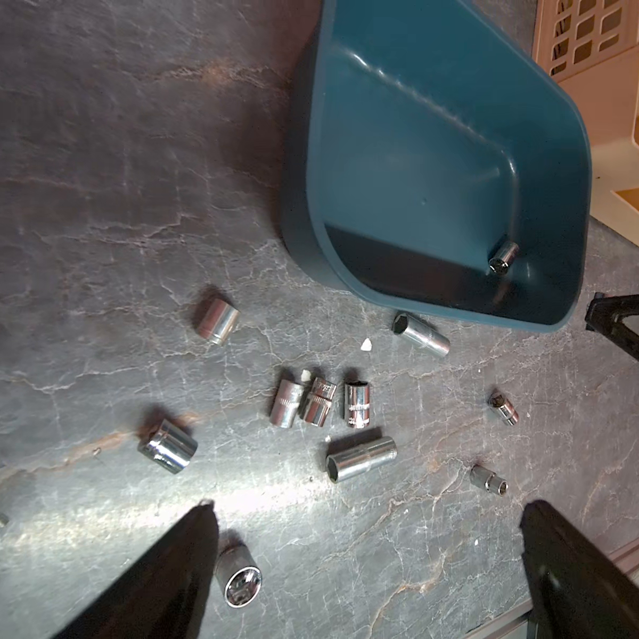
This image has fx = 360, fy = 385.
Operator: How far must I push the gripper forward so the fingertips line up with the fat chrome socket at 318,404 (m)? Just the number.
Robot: 0.107
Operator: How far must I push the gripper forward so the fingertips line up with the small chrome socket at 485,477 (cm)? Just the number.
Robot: 15.7
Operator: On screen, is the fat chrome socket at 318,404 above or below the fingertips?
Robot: Above
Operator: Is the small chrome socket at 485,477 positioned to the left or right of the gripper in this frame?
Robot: right
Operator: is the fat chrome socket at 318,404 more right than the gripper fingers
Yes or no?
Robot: No
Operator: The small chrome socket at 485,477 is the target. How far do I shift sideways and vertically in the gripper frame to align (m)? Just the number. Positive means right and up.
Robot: 0.102, -0.169
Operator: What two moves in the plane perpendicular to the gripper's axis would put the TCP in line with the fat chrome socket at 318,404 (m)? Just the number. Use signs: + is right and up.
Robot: -0.030, -0.052
